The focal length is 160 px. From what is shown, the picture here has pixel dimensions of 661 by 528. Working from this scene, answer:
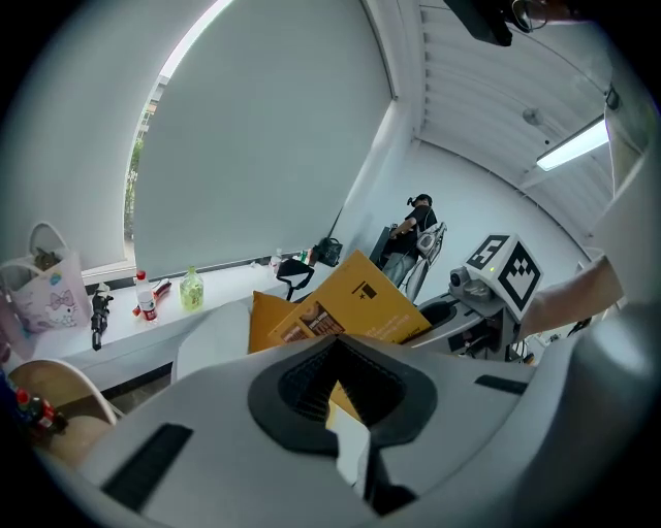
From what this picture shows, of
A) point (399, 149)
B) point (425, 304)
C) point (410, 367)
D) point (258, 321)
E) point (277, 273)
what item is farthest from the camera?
point (399, 149)

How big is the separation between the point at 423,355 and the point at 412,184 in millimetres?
2717

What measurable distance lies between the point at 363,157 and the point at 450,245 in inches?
73.34

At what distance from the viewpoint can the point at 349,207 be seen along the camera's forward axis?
170.0 cm

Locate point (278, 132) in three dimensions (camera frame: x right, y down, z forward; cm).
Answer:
(-26.8, -62.9, 61.3)

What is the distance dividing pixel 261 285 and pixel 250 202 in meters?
0.485

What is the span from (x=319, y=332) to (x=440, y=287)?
9.019 feet

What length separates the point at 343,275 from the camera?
0.573ft

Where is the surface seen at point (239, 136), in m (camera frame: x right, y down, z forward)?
(-0.385, -0.509, 0.480)

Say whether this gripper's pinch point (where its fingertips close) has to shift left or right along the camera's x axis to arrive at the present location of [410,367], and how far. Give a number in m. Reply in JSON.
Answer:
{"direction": "right", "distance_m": 0.027}

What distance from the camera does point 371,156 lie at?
4.905 feet

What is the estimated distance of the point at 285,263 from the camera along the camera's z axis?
3.739 ft

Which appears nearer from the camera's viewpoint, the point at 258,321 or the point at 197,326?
the point at 197,326

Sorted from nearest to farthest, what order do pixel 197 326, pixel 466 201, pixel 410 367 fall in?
pixel 410 367 → pixel 197 326 → pixel 466 201

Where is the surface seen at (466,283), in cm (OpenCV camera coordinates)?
(16.4, 2.8, 15.8)

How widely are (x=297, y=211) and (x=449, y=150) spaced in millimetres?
2580

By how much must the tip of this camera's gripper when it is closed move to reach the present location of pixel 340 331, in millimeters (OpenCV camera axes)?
(0, 31, 64)

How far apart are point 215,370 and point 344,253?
1824 mm

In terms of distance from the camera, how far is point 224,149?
46.4cm

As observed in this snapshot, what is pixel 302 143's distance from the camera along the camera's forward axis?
0.773m

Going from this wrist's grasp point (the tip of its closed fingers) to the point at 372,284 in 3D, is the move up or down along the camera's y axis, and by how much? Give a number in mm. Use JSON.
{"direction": "up", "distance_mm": 27}

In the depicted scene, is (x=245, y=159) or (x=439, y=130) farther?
(x=439, y=130)

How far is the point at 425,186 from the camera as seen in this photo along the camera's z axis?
209.2 cm

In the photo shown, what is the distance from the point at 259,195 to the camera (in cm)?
73.9

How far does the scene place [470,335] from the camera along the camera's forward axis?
0.397 feet

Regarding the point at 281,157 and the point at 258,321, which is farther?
the point at 281,157

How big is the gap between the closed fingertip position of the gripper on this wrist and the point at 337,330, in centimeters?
7.1
